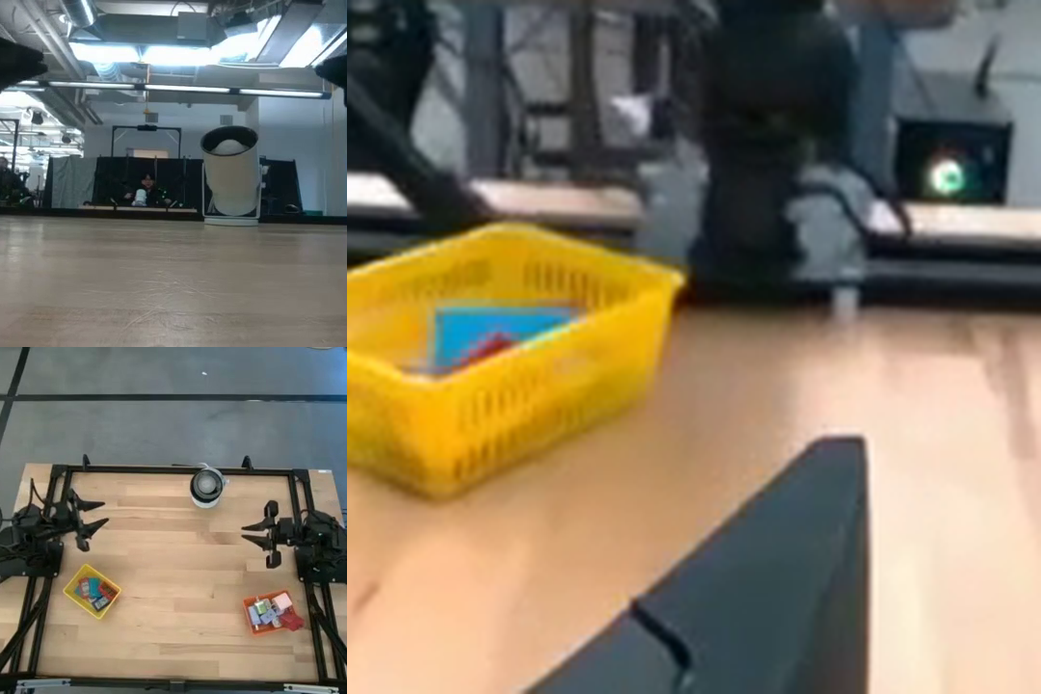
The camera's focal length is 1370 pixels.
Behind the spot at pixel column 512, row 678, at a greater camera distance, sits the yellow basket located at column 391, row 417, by 8 cm.
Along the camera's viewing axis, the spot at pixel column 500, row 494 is 55 cm out.
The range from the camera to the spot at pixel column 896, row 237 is 78 cm.
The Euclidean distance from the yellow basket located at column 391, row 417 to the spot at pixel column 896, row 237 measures 35 cm.
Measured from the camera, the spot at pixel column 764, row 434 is 60 cm away.
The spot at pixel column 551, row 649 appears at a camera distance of 46 cm.
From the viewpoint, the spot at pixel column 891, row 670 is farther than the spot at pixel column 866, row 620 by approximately 35 cm.
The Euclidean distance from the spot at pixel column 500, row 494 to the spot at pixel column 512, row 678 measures 12 cm.
